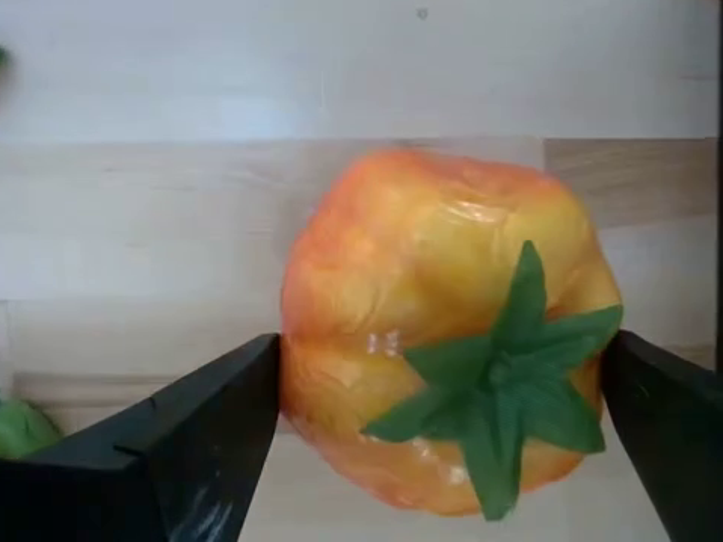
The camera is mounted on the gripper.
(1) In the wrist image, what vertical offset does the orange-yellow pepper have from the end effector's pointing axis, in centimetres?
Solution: 1.4 up
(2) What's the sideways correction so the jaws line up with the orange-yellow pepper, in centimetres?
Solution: 0.3 left
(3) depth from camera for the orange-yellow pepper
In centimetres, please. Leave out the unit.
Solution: 9.3
